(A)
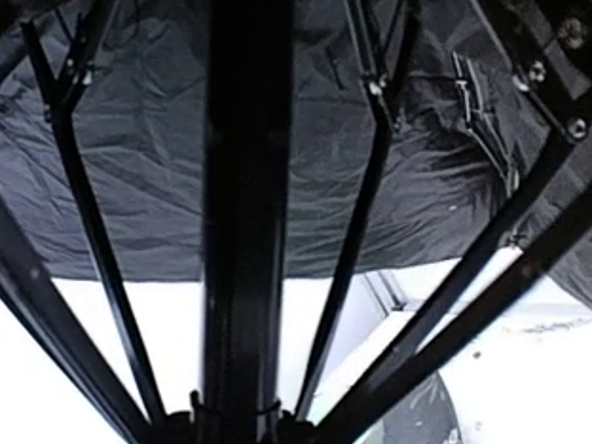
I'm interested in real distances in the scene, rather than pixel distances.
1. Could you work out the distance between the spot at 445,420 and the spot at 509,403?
2.4 inches
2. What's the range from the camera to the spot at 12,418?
24.4 inches
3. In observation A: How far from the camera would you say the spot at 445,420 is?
22.7 inches
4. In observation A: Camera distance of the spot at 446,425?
22.4 inches
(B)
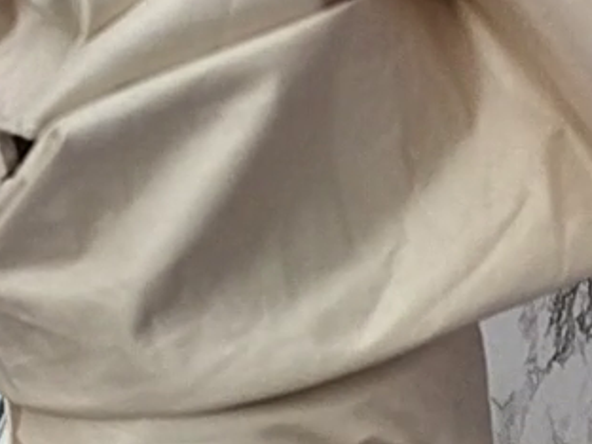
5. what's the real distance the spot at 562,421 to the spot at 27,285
16.4 inches
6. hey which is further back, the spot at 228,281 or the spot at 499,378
the spot at 499,378
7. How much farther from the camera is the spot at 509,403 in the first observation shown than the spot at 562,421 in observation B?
6.1 inches
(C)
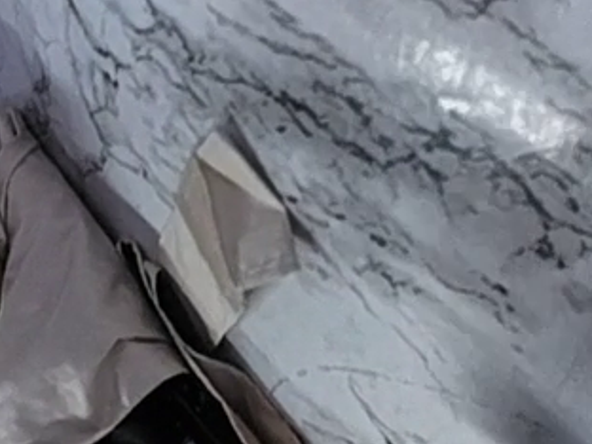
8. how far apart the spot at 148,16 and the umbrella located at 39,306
3.6 inches
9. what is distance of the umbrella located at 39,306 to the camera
6.6 inches
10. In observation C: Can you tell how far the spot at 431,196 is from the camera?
3.4 inches
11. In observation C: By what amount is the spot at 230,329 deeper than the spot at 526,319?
2.9 inches
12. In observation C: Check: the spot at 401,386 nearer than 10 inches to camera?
yes
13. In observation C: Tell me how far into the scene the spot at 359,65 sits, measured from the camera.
3.4 inches
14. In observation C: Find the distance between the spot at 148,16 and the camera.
4.7 inches
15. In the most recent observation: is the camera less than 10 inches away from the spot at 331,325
yes
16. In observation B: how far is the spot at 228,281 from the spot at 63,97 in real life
0.9 inches
